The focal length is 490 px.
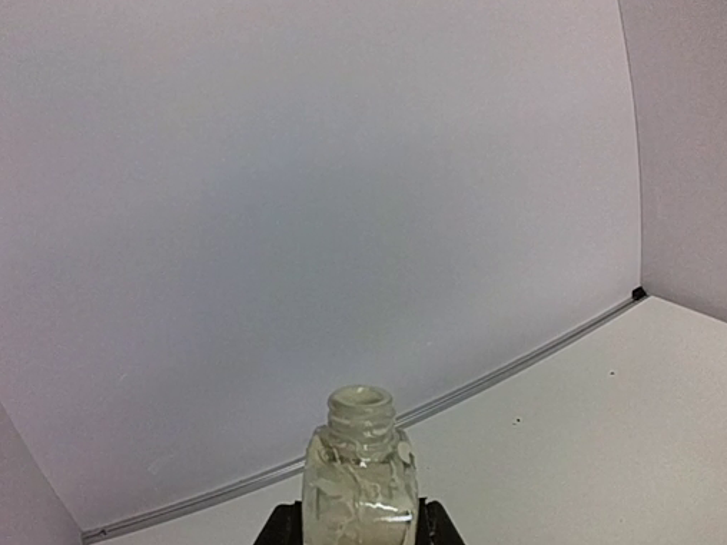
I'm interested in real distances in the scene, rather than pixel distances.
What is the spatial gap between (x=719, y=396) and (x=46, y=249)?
3.042ft

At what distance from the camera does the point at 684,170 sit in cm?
76.2

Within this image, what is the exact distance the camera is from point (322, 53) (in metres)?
0.571

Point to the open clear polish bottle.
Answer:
[358, 528]

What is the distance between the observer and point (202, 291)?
0.588 m

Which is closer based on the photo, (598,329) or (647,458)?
(647,458)

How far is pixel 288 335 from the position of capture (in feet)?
2.131

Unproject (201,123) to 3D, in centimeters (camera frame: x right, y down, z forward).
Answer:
(-19.2, -17.6, 53.7)

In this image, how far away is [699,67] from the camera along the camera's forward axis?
653mm

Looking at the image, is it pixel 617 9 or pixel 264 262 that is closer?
pixel 264 262

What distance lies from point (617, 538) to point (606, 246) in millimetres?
591

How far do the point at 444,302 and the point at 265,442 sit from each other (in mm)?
342

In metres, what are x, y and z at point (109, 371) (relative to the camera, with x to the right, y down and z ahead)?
(-0.327, 0.127, 0.562)

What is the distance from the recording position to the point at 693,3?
60.8 cm

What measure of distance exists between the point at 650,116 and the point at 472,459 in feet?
2.323

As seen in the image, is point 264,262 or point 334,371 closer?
point 264,262

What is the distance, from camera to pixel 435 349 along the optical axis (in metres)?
0.755

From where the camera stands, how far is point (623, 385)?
26.22 inches
